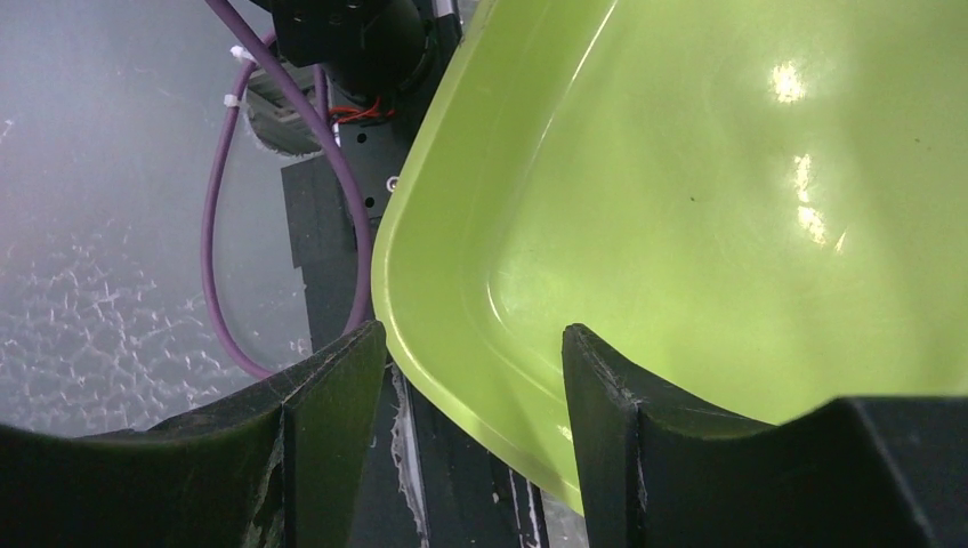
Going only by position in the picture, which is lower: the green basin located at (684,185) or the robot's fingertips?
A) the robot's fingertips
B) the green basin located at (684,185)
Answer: A)
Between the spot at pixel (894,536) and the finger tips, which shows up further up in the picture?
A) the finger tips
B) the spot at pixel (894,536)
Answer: A)
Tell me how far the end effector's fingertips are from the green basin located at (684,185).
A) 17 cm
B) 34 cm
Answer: A)
